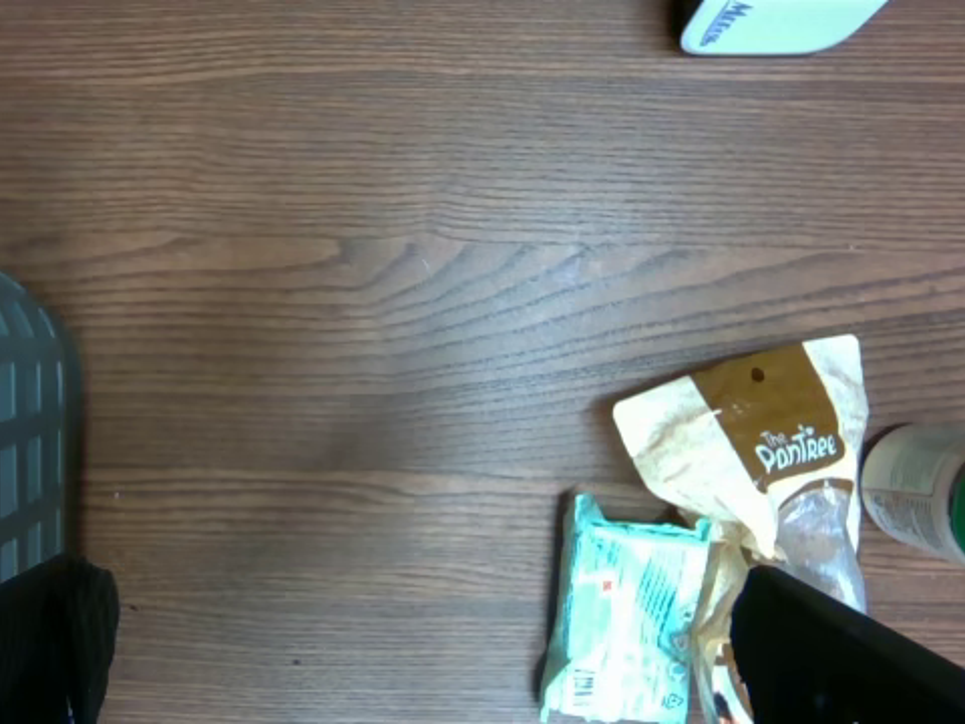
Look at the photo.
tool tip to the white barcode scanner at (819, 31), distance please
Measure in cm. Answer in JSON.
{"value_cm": 36.0}
